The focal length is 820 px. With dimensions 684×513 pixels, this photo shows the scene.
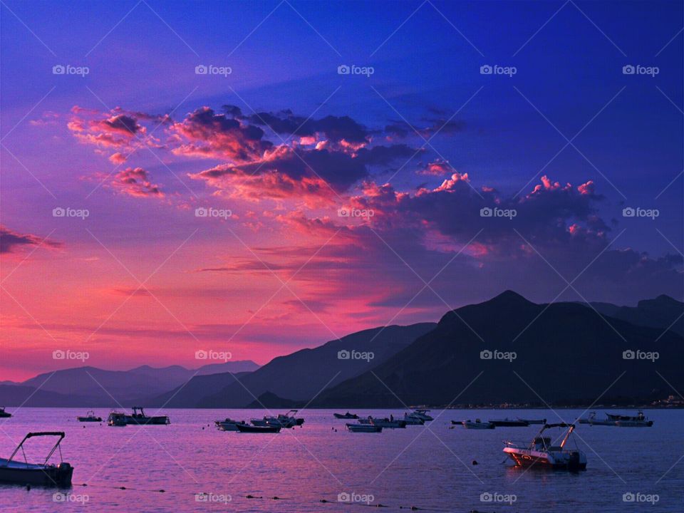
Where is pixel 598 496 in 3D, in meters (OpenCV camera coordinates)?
(21.76, 20.37, 69.81)

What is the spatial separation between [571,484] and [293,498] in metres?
27.8

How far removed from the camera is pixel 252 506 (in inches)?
2479

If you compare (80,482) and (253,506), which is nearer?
(253,506)

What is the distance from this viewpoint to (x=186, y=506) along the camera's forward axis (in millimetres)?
62656

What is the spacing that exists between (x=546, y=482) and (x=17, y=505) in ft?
157

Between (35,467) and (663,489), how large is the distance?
5627cm

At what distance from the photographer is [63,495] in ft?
226

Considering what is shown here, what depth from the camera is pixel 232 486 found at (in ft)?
252

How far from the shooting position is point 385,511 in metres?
60.1

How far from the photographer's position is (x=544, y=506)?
6438 centimetres

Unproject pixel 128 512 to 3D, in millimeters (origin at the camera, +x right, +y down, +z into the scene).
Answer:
(-15449, 18544, 59656)

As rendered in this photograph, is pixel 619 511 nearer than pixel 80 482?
Yes

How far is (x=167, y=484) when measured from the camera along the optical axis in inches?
3083

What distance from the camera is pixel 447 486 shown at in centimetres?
7675

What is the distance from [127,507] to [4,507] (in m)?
9.30

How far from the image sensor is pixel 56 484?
242ft

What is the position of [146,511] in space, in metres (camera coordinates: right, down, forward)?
(-14.36, 18.70, 60.50)

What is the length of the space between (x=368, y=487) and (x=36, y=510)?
2915 centimetres

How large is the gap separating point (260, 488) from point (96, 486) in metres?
15.2
